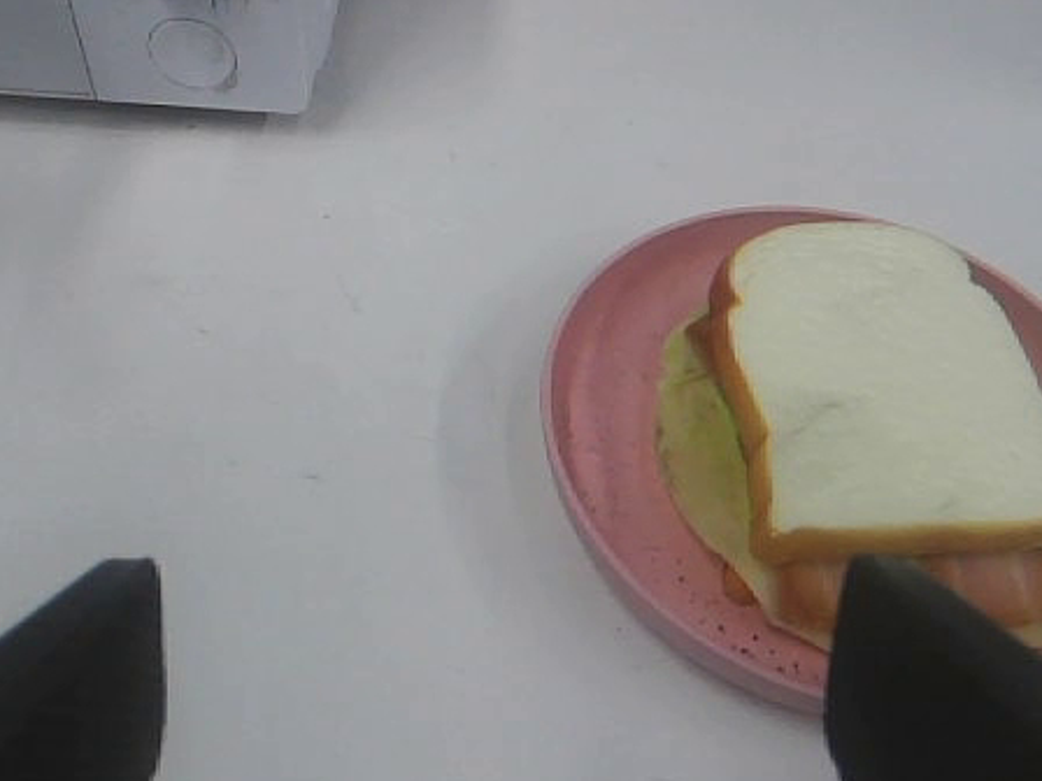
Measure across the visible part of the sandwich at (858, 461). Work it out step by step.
Actual size ~ 12.7 cm
Edges: (708, 543), (1032, 368)
Apparent size = sqrt((1032 - 708)**2 + (543 - 368)**2) = 368 px
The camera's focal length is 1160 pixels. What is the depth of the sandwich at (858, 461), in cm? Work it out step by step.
Distance = focal length * actual size / apparent size = 1160 * 12.7 / 368 = 40.0 cm
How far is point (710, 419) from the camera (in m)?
0.41
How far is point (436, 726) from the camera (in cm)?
36.2
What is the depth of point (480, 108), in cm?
54.8
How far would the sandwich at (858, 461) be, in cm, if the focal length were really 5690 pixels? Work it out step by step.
Distance = focal length * actual size / apparent size = 5690 * 12.7 / 368 = 196.4 cm
